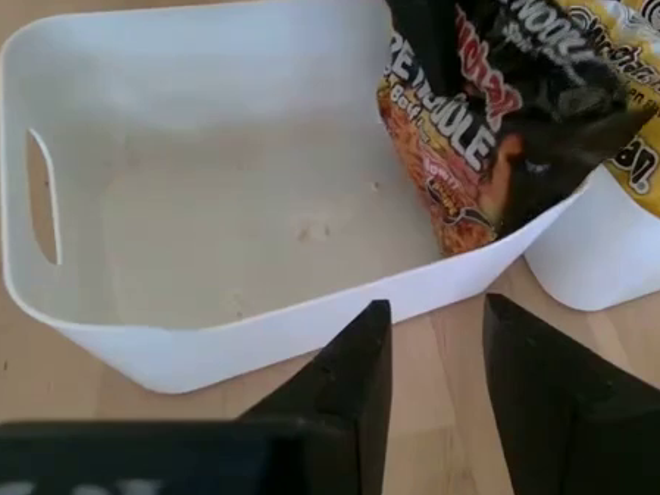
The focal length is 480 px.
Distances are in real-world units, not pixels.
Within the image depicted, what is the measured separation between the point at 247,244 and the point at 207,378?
0.070m

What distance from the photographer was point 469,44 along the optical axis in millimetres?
175

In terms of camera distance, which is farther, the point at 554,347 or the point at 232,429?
the point at 554,347

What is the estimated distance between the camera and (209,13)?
0.706 ft

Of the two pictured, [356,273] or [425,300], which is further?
[356,273]

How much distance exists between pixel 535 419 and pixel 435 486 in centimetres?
12.5

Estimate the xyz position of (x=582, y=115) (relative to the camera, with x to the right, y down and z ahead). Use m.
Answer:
(0.079, -0.041, 0.142)

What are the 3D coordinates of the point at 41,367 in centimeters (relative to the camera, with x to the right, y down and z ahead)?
(-11.0, 4.6, 19.7)

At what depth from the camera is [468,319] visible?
0.220 meters

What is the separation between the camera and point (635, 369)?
211 millimetres

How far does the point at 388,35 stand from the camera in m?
0.249

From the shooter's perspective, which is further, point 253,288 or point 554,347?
point 253,288

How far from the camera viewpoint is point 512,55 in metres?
0.160

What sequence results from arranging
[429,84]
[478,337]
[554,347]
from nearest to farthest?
[554,347], [429,84], [478,337]

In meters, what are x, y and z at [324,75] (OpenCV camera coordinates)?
(-0.003, -0.092, 0.258)

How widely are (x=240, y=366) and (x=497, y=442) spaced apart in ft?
0.351

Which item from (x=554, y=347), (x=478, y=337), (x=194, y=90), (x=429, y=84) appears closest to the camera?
(x=554, y=347)

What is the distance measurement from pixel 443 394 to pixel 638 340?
0.106 metres

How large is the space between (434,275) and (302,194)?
107mm

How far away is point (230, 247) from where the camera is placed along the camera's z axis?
0.233 metres

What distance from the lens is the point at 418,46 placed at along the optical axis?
0.188 meters

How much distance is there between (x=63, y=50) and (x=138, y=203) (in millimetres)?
71

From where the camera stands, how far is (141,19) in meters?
0.209
